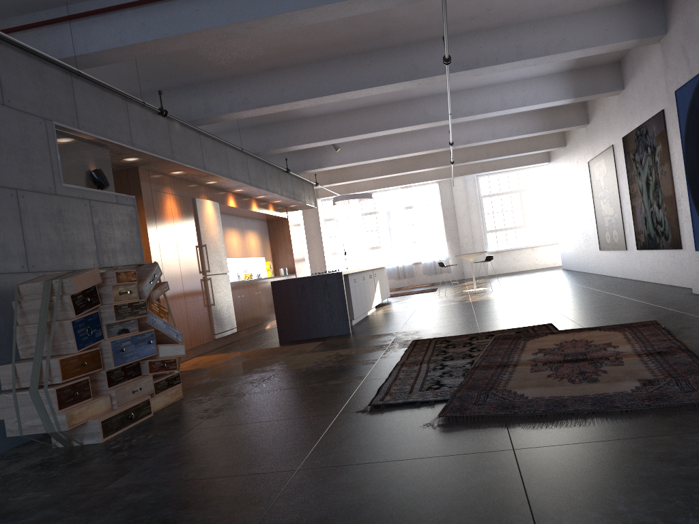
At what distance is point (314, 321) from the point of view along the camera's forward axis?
9.32 metres

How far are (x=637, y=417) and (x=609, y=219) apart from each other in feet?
35.0

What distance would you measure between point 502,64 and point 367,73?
6.13ft

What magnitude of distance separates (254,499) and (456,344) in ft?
13.0

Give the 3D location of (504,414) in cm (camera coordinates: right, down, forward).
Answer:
(76, 82, 355)

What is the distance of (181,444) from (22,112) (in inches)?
130

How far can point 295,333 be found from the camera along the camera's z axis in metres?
9.36

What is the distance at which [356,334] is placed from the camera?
9.00 metres

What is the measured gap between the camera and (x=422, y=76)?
840 cm

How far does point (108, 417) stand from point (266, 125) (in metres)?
8.22

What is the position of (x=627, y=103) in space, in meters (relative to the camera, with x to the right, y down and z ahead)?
(4.47, -3.04, 10.70)

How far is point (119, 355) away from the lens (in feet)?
15.9

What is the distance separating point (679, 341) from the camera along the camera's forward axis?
4938 mm

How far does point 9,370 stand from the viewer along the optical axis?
426 cm

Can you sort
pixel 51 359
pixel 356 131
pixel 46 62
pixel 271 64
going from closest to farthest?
pixel 51 359, pixel 46 62, pixel 271 64, pixel 356 131

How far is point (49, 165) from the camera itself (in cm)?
545

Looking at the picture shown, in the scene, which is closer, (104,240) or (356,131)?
(104,240)

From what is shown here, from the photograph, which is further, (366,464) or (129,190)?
(129,190)

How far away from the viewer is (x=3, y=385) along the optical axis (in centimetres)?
427

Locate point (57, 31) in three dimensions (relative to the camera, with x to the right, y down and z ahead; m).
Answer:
(-3.16, -2.43, 6.02)

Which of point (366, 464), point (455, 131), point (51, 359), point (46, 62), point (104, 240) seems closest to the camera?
point (366, 464)

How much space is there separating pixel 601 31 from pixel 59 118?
6688 millimetres

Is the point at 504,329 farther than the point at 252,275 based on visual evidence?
No
